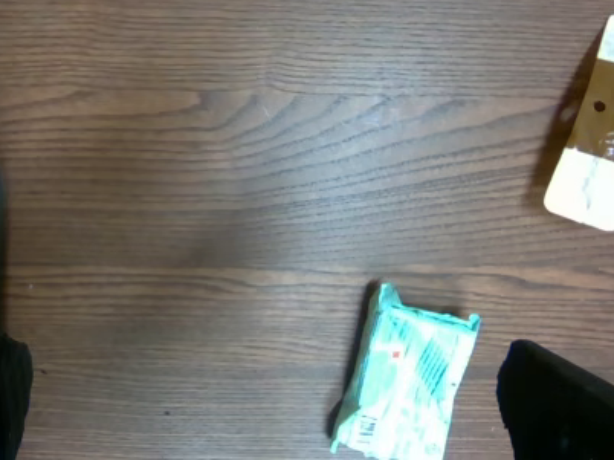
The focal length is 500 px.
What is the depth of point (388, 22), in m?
0.348
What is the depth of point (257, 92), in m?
0.346
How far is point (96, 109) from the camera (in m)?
0.342
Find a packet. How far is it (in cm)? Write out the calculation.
Pixel: (417, 343)
Endpoints: (356, 367), (455, 394)
Size in the image = √((455 - 356)² + (394 - 367)²) = 103 px
Real size ≈ 6.7 cm
Depth = focal length × real size / size in the image = 500 × 6.7 / 103 = 32.5 cm
